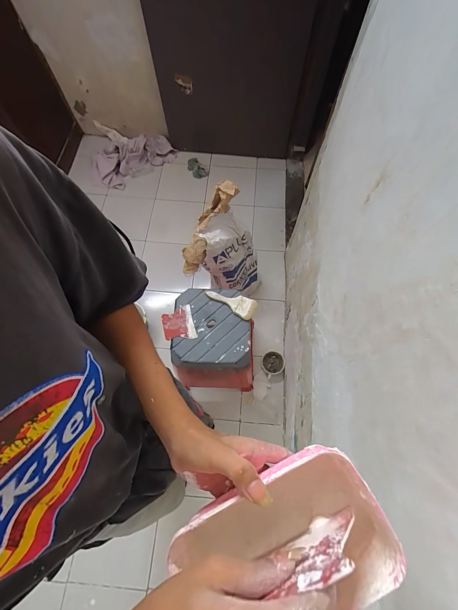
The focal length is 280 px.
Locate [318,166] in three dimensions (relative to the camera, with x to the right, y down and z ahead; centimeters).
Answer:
(34.2, -53.0, 107.5)

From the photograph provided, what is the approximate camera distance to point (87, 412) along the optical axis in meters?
0.239

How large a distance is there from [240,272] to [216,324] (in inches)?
16.21

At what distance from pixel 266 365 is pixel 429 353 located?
1.045 meters

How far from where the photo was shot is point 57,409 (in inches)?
7.97

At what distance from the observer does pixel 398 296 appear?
42.8 cm

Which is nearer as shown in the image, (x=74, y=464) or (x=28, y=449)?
(x=28, y=449)

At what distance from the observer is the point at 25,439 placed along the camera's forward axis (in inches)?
7.21

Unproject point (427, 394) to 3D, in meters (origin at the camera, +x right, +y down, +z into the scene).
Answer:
(0.247, 0.111, 0.352)

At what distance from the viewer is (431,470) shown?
0.336 metres

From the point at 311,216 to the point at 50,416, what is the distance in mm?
1070

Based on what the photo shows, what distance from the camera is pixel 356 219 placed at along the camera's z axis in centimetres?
61.8

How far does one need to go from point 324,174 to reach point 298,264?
0.393 metres

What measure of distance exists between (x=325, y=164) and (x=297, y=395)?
84.6cm

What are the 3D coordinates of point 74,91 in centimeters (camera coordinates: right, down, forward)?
(-83.4, -115.9, 154.1)

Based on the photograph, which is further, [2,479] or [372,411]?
[372,411]

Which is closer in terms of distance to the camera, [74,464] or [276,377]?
[74,464]

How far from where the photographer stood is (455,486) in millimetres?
302

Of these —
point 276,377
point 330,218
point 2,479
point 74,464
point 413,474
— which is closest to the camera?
point 2,479

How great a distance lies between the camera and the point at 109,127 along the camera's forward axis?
1.711 metres

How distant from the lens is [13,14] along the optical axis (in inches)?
48.03

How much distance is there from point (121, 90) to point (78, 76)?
0.213 m

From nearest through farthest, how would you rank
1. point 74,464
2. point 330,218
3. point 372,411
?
1. point 74,464
2. point 372,411
3. point 330,218
